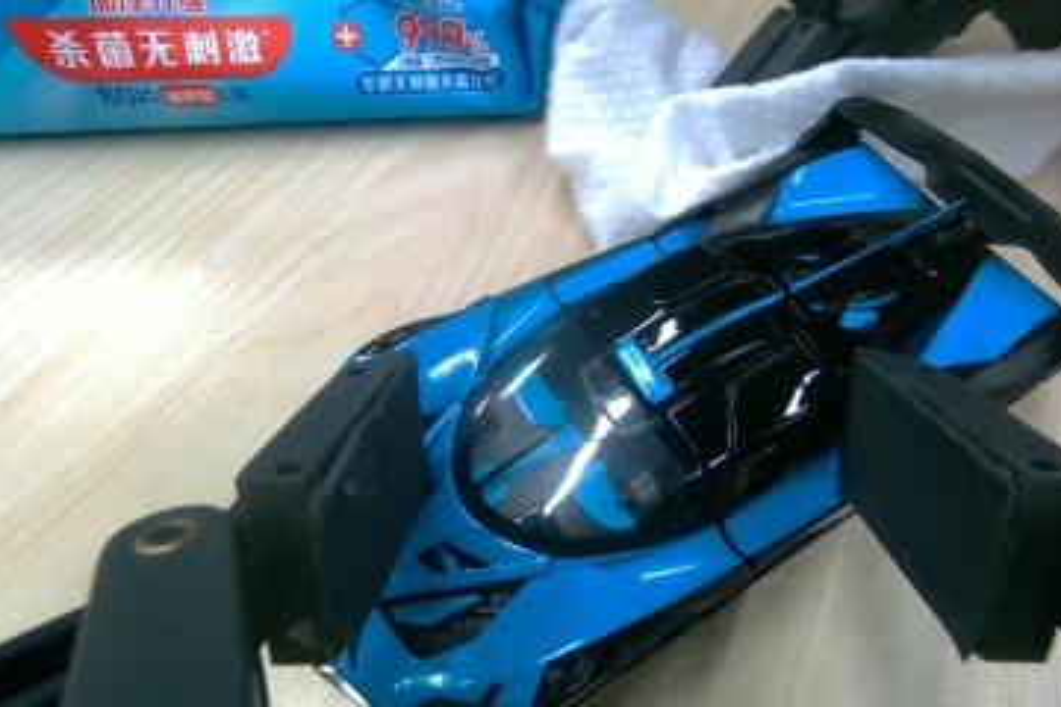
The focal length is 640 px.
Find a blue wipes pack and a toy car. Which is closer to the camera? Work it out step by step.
Blue wipes pack: at (63, 66), depth ≈ 15.2 cm
Toy car: at (635, 384), depth ≈ 10.1 cm
Compare the depths: 10.1 < 15.2
Closer: toy car
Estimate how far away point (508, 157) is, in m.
0.174
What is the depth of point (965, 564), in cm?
6.5
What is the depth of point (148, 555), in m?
0.061
